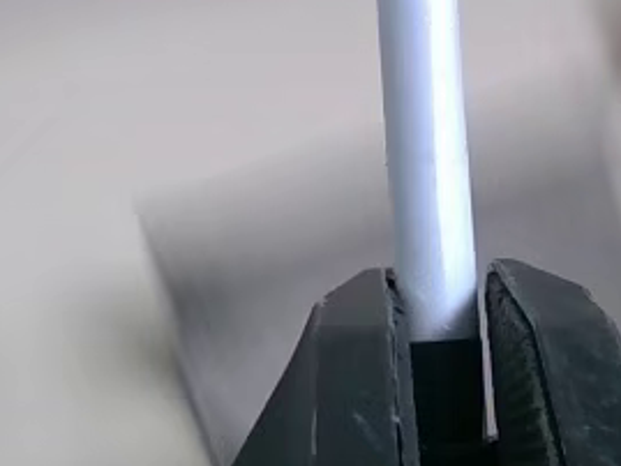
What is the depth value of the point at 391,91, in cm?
9.8 cm

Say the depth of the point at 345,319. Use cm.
8.3 cm

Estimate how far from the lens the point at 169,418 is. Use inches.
9.8 in

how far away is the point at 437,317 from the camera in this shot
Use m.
0.092 m

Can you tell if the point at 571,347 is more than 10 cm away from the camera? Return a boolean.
false

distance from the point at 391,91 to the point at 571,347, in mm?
37 mm

